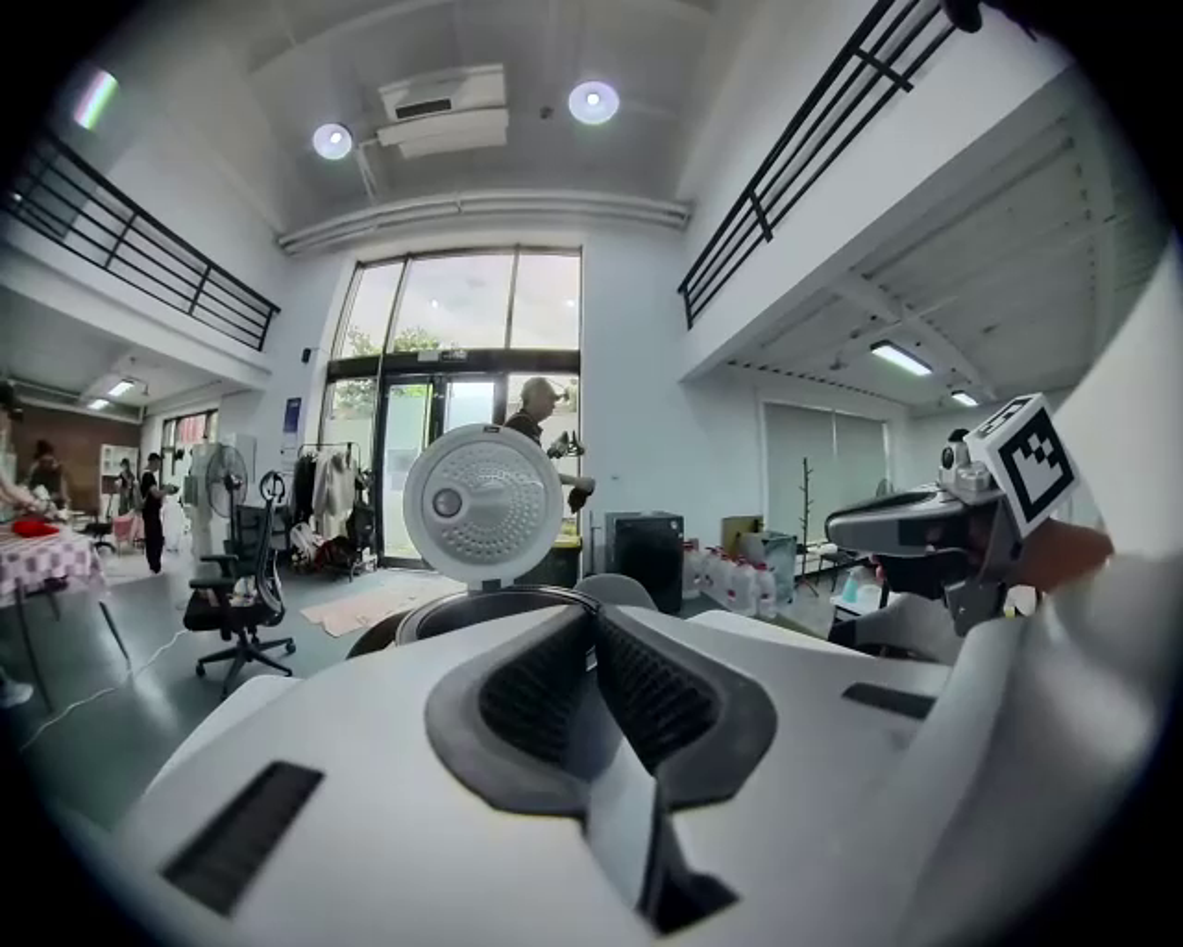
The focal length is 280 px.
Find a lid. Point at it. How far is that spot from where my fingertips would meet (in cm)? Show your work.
Where the fingertips would meet: pixel (608, 601), depth ~ 11.0 cm
Lid: pixel (485, 505), depth ~ 49.2 cm
Forward = object depth - fingertip depth = 49.2 - 11.0 = 38.2 cm
Right of the fingertips ~ -19.6 cm
Down from the fingertips ~ 1.0 cm
Distance = sqrt(forward**2 + right**2 + down**2) = sqrt(38.2**2 + (-19.6)**2 + 1.0**2) = 42.9 cm
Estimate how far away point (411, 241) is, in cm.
324.1
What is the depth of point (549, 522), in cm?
53.6
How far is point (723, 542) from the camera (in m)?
3.534
